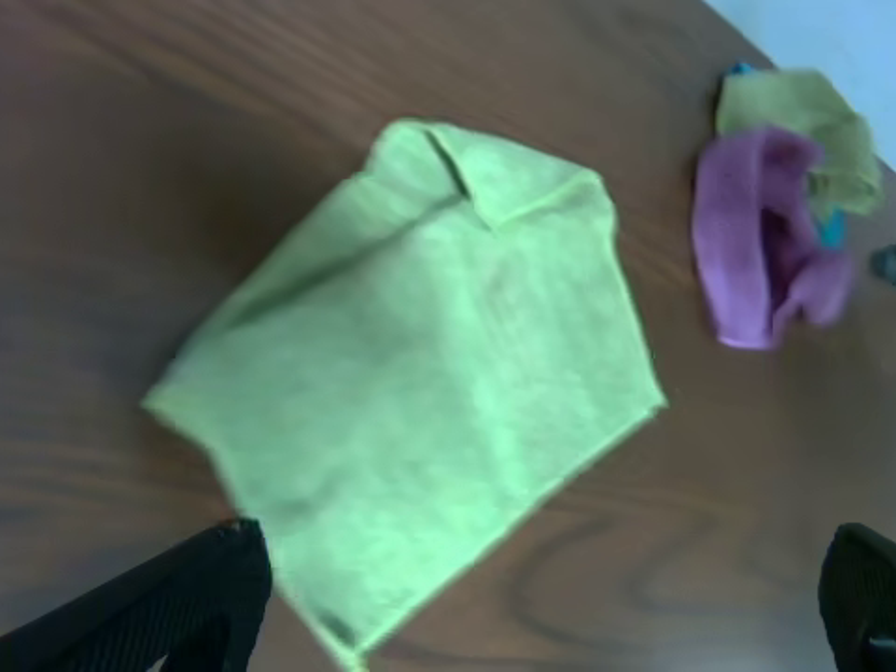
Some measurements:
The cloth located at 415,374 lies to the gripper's left.
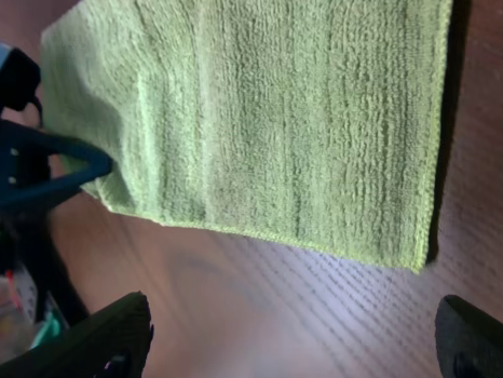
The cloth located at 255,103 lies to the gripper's left.
